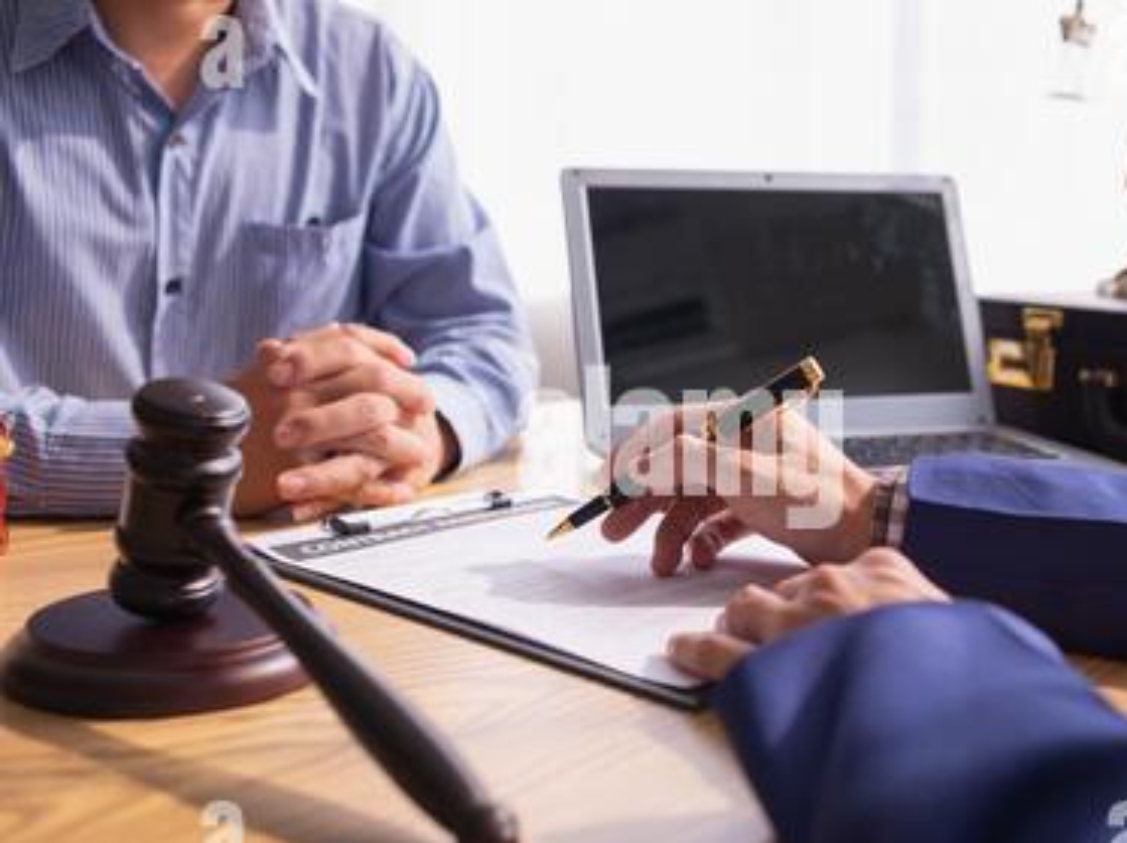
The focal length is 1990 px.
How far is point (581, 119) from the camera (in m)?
1.680
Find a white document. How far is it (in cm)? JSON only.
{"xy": [536, 578], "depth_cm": 92.1}
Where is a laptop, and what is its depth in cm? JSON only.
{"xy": [781, 303], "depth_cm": 134.9}
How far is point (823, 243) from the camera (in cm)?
137.0
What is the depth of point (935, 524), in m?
0.885
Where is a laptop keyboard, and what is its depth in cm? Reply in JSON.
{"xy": [932, 445], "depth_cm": 130.5}
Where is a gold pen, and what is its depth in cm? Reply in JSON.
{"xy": [717, 430], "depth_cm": 97.2}
